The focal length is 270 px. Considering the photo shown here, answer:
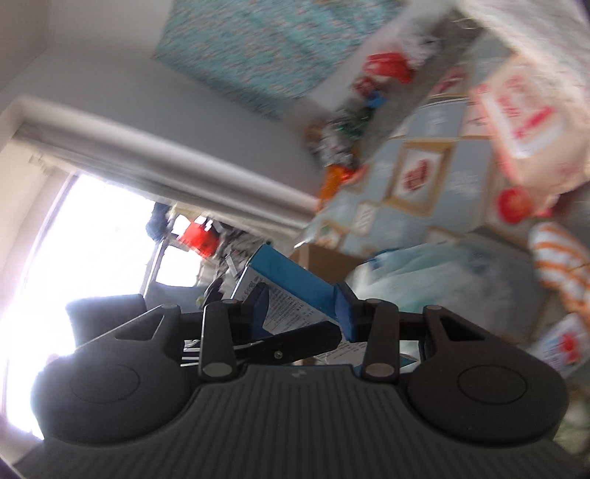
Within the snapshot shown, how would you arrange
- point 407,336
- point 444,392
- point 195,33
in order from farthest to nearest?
1. point 195,33
2. point 407,336
3. point 444,392

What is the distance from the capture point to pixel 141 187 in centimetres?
174.6

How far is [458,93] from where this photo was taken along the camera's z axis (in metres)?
0.369

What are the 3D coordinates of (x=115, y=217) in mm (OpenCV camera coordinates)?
(-2286, -153, 2856)

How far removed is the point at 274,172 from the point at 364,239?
1417 mm

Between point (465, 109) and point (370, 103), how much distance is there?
148.6 centimetres

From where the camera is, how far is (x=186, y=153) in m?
1.633

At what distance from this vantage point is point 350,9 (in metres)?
1.106

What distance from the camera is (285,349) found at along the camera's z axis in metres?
0.129

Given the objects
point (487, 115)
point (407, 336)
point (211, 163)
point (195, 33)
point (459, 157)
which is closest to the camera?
point (407, 336)

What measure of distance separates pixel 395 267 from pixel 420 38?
1.356m

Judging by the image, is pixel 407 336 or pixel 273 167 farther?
pixel 273 167

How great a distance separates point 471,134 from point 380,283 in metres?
0.264

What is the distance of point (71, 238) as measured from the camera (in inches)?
98.19

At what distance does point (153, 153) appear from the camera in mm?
1619

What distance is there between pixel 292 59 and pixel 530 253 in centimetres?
157.6

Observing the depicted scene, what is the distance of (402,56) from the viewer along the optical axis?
1.301 m

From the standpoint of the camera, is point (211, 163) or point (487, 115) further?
point (211, 163)

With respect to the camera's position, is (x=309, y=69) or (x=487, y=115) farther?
(x=309, y=69)

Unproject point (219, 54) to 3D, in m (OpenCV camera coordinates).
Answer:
(-0.482, -1.055, 1.353)

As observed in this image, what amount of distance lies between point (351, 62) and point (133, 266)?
3033mm

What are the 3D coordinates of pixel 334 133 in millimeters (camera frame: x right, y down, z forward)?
(229, -651, 1764)

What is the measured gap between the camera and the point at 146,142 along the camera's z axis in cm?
152.7
